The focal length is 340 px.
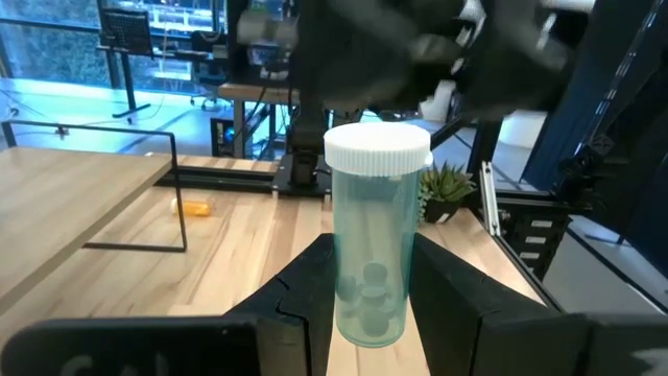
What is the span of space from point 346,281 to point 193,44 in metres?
4.110

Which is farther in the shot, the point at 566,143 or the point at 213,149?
the point at 566,143

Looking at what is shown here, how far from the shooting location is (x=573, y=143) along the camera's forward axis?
8.974 ft

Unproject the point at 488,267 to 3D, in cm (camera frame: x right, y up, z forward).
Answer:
(24.5, -12.4, 54.5)

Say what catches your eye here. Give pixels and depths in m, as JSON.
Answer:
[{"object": "teal bottle", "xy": [375, 235], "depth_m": 0.090}]

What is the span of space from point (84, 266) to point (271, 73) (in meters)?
0.454

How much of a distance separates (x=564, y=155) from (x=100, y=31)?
4.596m

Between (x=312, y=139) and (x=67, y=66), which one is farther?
(x=67, y=66)

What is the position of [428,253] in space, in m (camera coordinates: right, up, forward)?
(0.024, -0.016, 0.088)

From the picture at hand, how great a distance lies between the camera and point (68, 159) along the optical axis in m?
0.415

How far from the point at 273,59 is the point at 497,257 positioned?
21.33 inches

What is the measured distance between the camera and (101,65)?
12.030 ft

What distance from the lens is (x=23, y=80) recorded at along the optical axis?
12.113 feet

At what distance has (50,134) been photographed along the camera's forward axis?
3043 mm

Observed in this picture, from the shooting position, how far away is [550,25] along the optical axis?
0.167m

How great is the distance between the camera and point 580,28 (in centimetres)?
17.6

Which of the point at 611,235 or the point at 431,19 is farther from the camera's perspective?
the point at 611,235

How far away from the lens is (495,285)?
70 mm
